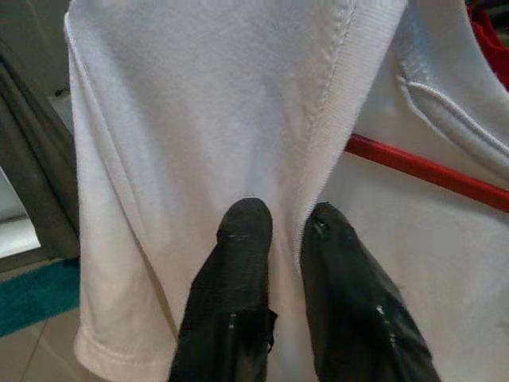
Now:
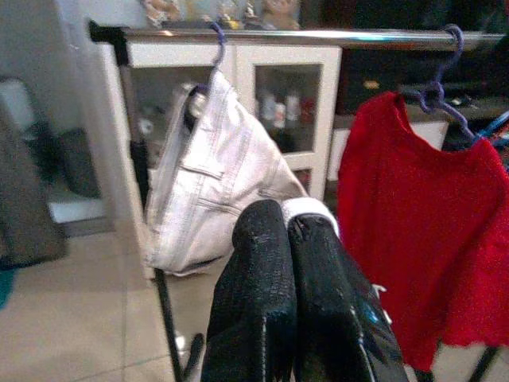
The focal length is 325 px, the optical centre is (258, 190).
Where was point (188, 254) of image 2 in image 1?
hidden
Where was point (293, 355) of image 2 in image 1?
on the gripper
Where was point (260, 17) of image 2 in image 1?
out of view
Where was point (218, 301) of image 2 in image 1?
on the gripper
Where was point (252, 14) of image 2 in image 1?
out of view
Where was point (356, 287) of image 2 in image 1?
on the gripper
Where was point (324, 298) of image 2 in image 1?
on the gripper
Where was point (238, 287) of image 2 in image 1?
on the gripper
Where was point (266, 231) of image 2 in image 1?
on the gripper
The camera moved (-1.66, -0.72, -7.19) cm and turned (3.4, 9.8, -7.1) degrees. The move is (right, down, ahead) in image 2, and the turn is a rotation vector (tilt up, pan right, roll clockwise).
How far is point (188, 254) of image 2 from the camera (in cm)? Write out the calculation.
In image 1: hidden, so can't triangulate
Estimated depth ≈ 43.5 cm
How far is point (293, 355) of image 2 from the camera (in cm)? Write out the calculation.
In image 1: it moves with the camera, so can't triangulate
Estimated depth ≈ 6.2 cm
